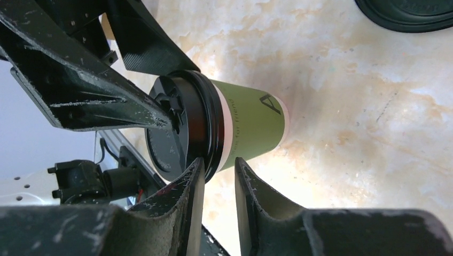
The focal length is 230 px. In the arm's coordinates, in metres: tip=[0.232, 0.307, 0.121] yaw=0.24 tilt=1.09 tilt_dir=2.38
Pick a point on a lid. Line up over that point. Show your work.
Lid: pixel (205, 133)
Where the gripper would land: (221, 161)
Error right in the image ≈ -0.005 m
Error up in the image ≈ 0.018 m
Image right, in the arm's axes = (cos(yaw), sin(yaw)) = (cos(0.24), sin(0.24)) = (0.971, 0.238)
Image up, in the arm's axes = (-sin(yaw), cos(yaw)) = (-0.238, 0.971)
Move = error right × image right + error up × image up = -0.005 × (0.971, 0.238) + 0.018 × (-0.238, 0.971) = (-0.009, 0.016) m
Target = tip + move = (0.232, 0.307) + (-0.009, 0.016) = (0.223, 0.323) m
Distance to move = √((-0.009)² + 0.016²) = 0.018 m
Lined up before moving (within 0.02 m)? 0.018 < 0.02, so yes
